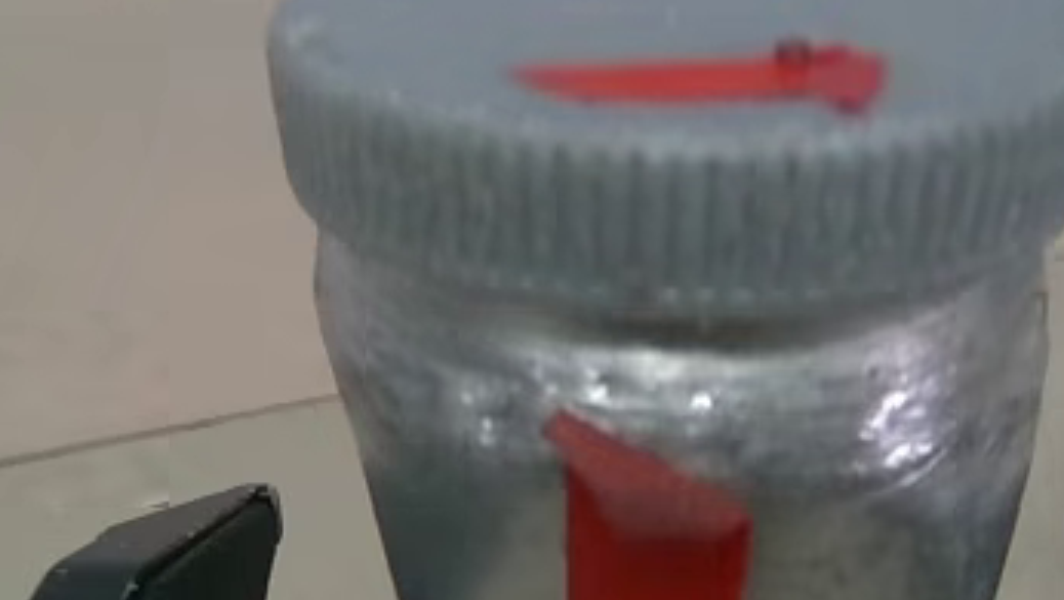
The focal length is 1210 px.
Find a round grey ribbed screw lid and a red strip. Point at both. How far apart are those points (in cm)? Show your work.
Round grey ribbed screw lid: pixel (444, 167), depth ~ 6.1 cm
Red strip: pixel (841, 75), depth ~ 6.4 cm
Offset across the image ~ 2.2 cm
Depth offset = 6.4 - 6.1 = 0.3 cm
Total distance = sqrt(offset across the image**2 + depth offset**2) = sqrt(2.2**2 + 0.3**2) = 2.2 cm
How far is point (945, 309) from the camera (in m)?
0.066
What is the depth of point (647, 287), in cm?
6.2
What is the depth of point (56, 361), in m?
0.242
